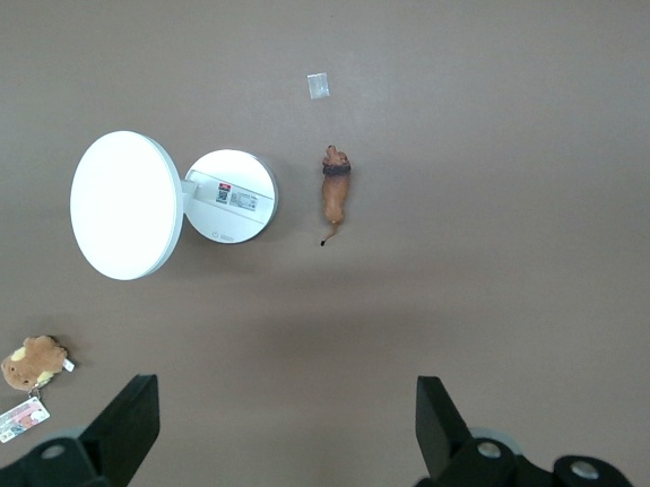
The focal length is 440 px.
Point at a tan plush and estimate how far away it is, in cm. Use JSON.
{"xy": [31, 367], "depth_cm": 58.8}
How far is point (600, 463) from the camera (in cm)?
9.6
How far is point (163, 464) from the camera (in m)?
0.63
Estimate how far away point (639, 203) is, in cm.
56.0
